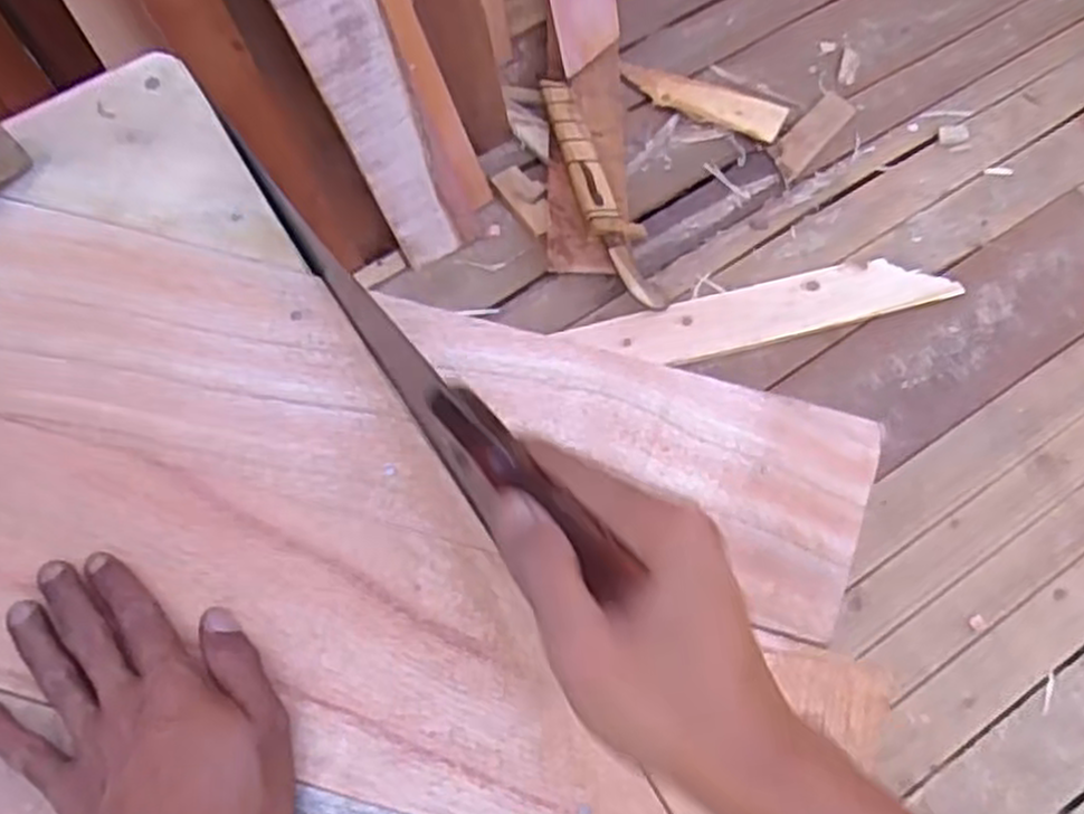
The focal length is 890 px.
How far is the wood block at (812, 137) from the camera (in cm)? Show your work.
Opposite edges: (847, 100), (778, 169)
Real span: about 16.4 cm
Span in the image = sqrt((847 - 778)^2 + (169 - 100)^2) = 98 px
Depth = focal length * real span / span in the image = 890 * 16.4 / 98 = 148.9 cm
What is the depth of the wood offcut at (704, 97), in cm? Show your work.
Opposite edges: (620, 72), (783, 126)
Real span: about 29.4 cm
Span in the image = sqrt((783 - 620)^2 + (126 - 72)^2) = 172 px
Depth = focal length * real span / span in the image = 890 * 29.4 / 172 = 152.1 cm
